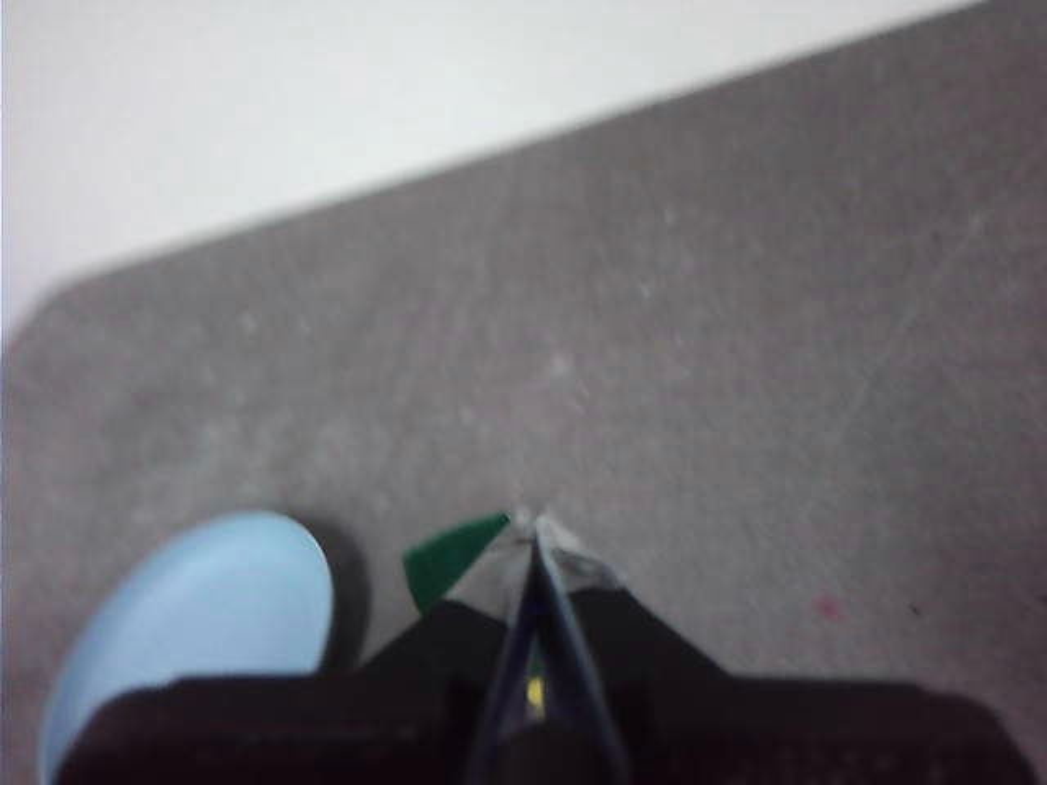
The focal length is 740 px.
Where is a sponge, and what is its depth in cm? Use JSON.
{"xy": [452, 561], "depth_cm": 42.9}
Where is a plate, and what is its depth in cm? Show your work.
Position in the image: (213, 612)
Endpoints: (56, 683), (329, 568)
Size in the image = sqrt((329 - 56)^2 + (683 - 568)^2) = 296 px
Real size: about 19.8 cm
Depth = focal length * real size / size in the image = 740 * 19.8 / 296 = 49.5 cm
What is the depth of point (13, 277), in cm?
98.4
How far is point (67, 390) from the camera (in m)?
0.782
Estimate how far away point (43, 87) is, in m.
0.768
